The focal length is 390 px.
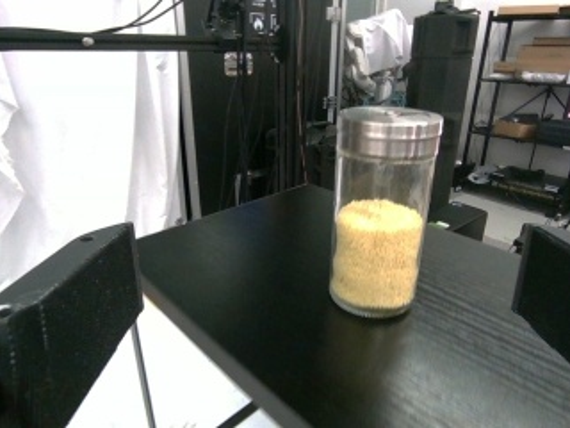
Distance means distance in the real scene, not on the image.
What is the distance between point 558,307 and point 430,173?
0.335 ft

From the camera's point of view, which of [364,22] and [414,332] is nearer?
[414,332]

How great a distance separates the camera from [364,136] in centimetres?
16.6

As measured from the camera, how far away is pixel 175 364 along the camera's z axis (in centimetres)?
45.7

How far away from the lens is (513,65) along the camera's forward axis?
254.9cm

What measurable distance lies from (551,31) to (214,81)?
2.250 metres

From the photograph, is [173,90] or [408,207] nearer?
[408,207]

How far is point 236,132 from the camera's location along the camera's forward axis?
202.7 cm

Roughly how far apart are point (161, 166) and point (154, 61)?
1.438 ft

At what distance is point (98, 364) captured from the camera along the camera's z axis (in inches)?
2.96

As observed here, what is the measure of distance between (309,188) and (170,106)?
1483mm

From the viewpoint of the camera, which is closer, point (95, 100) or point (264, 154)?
point (95, 100)

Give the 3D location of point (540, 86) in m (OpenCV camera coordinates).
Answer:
(1.766, -0.881, 2.629)

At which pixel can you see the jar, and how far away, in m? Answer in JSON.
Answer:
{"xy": [380, 232], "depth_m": 0.181}

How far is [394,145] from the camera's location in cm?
16.3

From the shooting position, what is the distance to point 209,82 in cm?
185.3

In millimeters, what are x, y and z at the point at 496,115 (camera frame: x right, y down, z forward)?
(1599, -750, 2894)

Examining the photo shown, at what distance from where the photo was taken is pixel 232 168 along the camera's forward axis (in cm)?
207.2
